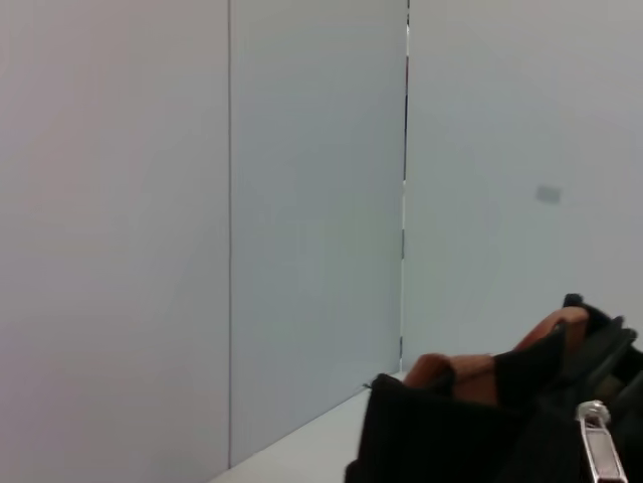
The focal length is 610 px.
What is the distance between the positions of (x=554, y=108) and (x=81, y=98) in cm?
61.8

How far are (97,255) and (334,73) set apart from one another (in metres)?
0.393

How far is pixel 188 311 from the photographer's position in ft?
1.725

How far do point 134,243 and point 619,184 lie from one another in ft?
2.005

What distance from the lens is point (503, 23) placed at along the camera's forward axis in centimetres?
83.3

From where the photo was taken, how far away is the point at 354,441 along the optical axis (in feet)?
2.166

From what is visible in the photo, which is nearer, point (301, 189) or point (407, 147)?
point (301, 189)

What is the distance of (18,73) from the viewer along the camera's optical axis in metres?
0.377

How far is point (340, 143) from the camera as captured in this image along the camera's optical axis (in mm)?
742

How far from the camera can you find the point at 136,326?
47.5cm

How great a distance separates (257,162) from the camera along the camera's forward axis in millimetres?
601

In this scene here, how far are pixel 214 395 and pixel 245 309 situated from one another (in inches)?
3.40

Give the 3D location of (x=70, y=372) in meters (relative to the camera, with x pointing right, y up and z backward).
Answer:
(-0.169, -0.089, -0.427)

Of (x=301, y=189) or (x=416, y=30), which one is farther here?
(x=416, y=30)

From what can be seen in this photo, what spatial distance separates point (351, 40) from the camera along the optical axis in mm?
754

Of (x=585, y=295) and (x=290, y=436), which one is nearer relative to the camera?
(x=290, y=436)

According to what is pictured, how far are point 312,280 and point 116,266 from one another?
0.290 metres

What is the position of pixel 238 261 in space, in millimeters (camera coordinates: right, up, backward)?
(-73, -16, -583)

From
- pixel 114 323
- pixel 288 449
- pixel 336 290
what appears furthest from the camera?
pixel 336 290

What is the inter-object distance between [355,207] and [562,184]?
277 mm

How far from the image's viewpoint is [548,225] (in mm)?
824

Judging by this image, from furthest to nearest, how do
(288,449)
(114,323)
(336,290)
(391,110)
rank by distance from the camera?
(391,110), (336,290), (288,449), (114,323)

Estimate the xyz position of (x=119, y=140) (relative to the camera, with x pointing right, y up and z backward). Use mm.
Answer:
(-143, 76, -450)
